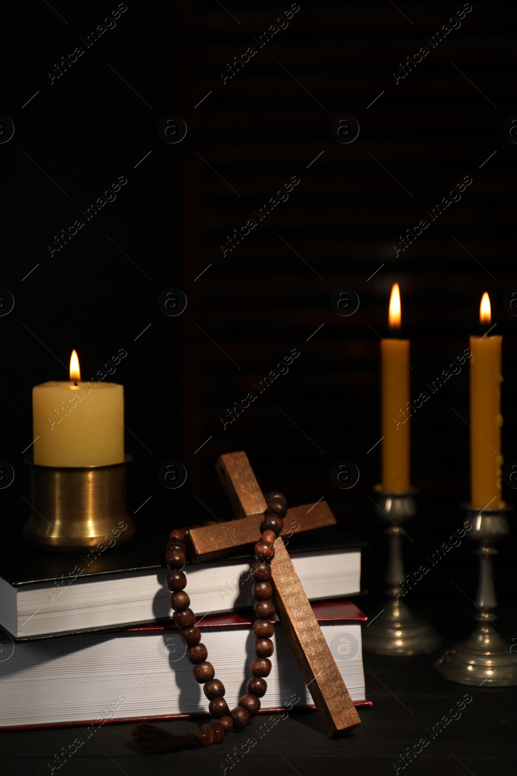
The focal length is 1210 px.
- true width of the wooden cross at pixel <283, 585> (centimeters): 8.8
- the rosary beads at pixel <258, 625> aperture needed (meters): 0.059
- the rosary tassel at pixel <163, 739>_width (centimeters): 1.5
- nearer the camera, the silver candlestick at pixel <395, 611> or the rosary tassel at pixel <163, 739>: rosary tassel
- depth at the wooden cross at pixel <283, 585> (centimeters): 73.3
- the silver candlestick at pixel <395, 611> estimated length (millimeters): 114
